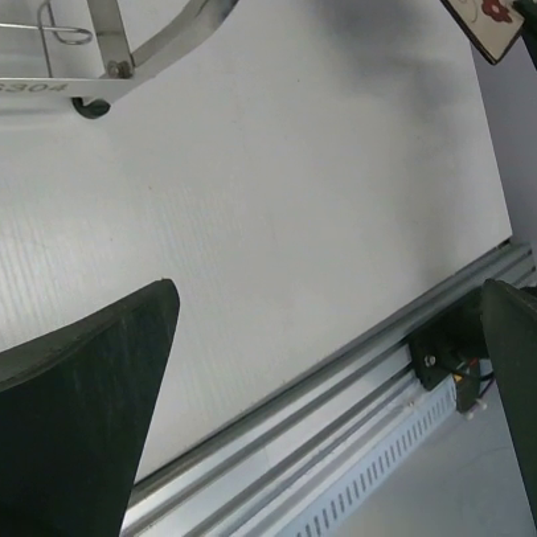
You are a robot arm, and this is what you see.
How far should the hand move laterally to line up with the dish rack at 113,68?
12 cm to the left.

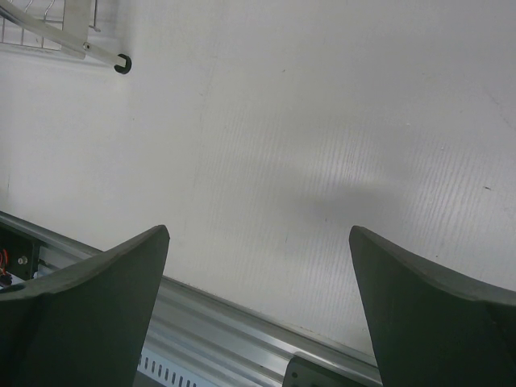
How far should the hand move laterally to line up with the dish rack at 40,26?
20 cm to the left.

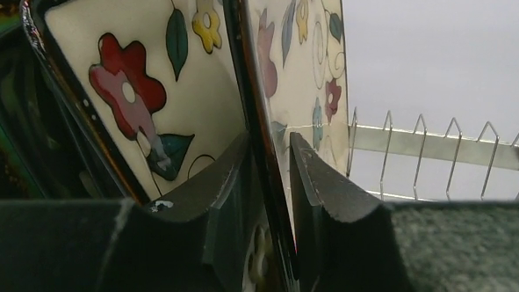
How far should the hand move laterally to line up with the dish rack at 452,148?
17 cm to the right.

